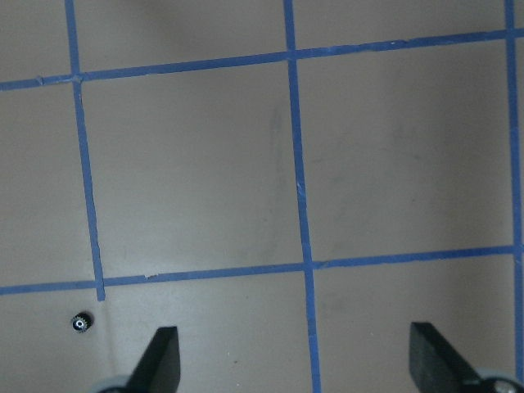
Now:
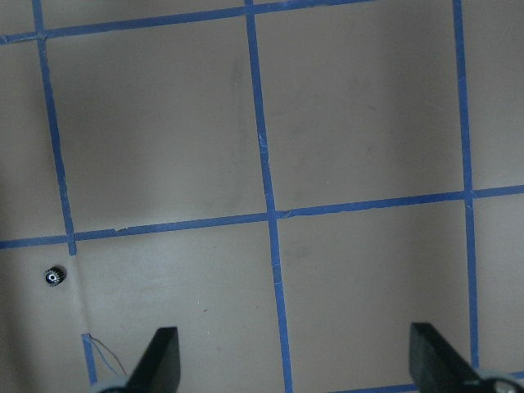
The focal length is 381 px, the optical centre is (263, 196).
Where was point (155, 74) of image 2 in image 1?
[192, 119]
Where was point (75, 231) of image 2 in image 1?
[104, 276]
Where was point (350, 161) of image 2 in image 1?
[393, 212]
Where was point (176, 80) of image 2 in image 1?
[213, 125]
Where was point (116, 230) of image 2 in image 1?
[146, 276]
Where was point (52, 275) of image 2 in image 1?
[80, 321]
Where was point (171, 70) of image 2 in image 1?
[208, 114]
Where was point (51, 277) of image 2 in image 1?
[78, 324]
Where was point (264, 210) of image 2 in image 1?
[301, 260]
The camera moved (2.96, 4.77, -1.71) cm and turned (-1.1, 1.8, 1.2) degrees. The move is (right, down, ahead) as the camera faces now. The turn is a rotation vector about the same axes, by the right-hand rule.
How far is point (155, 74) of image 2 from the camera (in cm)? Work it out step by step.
Match in image 1: (192, 119)
Lens distortion: small
With the camera's turn undone = (192, 119) rotated by (1.1, -1.8, -1.2) degrees = (178, 112)
Disparity in y = 112 - 74 = 38 px
Pixels from centre = 112 - 196 = -84 px
Depth = (focal length * move down - pixels from centre * move ahead) / disparity = (381 * 4.77 - (-84) * (-1.71)) / 38 = (1817.37 - 143.64) / 38 = 1673.73 / 38 = 44.0 cm
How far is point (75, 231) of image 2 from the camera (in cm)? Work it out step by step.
Match in image 1: (104, 276)
Lens distortion: small
With the camera's turn undone = (104, 276) rotated by (1.1, -1.8, -1.2) degrees = (92, 273)
Disparity in y = 273 - 231 = 42 px
Pixels from centre = 273 - 196 = 77 px
Depth = (focal length * move down - pixels from centre * move ahead) / disparity = (381 * 4.77 - 77 * (-1.71)) / 42 = (1817.37 - (-131.67)) / 42 = 1949.04 / 42 = 46.4 cm
